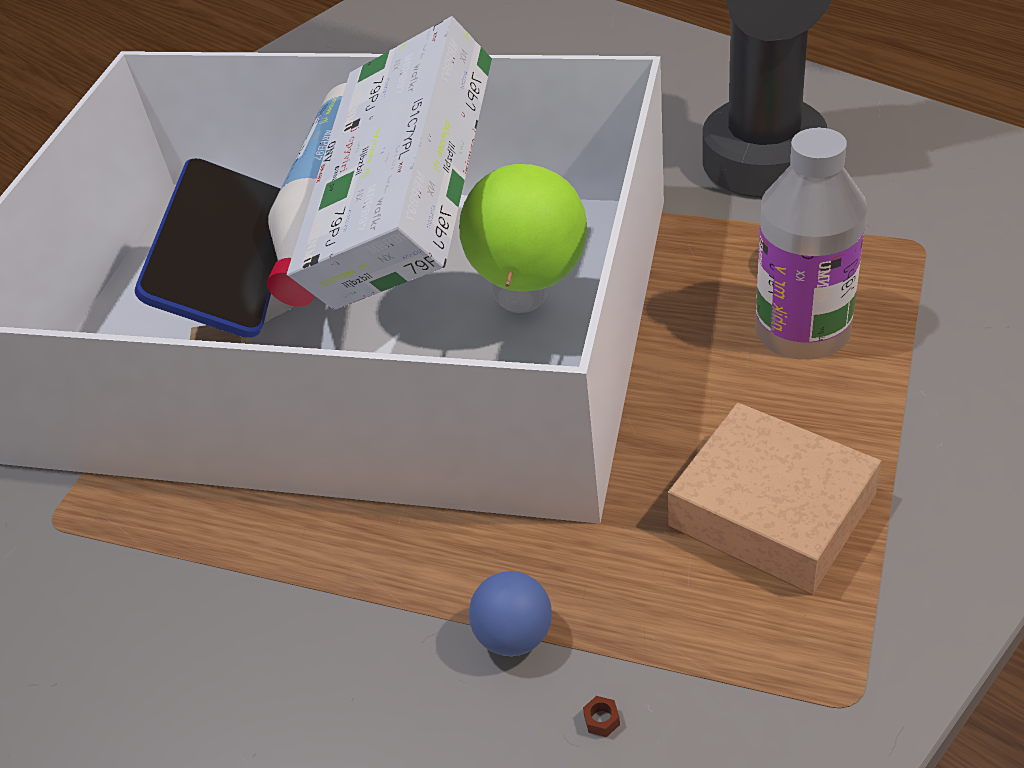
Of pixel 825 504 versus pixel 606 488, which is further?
pixel 606 488

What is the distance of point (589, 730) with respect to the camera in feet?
1.87

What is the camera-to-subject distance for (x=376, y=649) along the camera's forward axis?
0.62 metres

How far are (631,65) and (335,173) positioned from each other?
0.22m

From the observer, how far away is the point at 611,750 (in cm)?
56.5

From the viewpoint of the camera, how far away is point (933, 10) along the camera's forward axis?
7.456ft

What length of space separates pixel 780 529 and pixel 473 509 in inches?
6.94

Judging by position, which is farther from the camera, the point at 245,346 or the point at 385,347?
the point at 385,347

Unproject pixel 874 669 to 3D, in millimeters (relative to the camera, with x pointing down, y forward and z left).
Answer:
(141, 580, -180)

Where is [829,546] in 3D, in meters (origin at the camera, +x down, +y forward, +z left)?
(0.084, 0.603, -0.164)

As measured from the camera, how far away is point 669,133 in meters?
0.93

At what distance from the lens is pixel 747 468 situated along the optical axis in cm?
63.7

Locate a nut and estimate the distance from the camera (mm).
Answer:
(597, 707), 577 mm

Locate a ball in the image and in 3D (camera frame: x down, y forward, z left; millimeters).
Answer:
(510, 613), at (114, 579, 1)

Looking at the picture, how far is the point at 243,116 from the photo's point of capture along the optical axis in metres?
0.88

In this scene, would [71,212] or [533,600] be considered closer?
[533,600]

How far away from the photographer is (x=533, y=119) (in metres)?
0.83

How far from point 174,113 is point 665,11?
5.547ft

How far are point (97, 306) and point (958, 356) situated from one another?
0.59 metres
